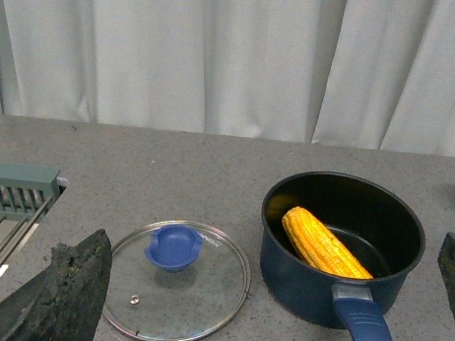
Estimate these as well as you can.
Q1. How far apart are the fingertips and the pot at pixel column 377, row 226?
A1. 40.8 centimetres

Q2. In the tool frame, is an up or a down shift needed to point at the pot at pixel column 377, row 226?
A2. down

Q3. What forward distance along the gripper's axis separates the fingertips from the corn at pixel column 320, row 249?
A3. 23.5 centimetres

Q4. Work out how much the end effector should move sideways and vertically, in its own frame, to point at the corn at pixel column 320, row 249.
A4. 7.8 centimetres to the right, 20.6 centimetres down

